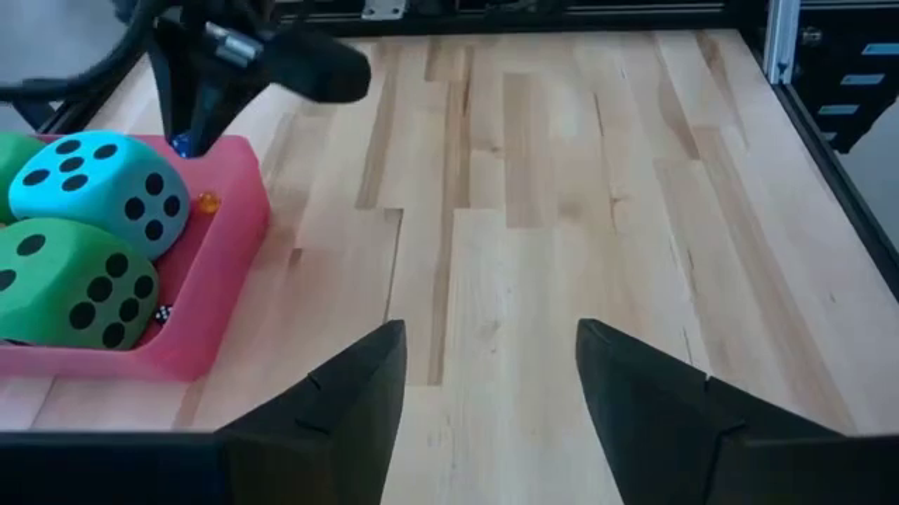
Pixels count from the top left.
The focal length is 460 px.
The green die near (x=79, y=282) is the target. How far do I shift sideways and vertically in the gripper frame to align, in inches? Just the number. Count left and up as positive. [9.5, -2.1]
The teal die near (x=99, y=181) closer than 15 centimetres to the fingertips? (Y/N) N.
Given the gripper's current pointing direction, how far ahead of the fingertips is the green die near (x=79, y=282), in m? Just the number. 0.158
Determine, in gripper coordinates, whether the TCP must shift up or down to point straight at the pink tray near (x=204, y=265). down
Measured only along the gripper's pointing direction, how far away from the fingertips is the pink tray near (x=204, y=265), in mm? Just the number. 180
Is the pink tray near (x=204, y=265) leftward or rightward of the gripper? left
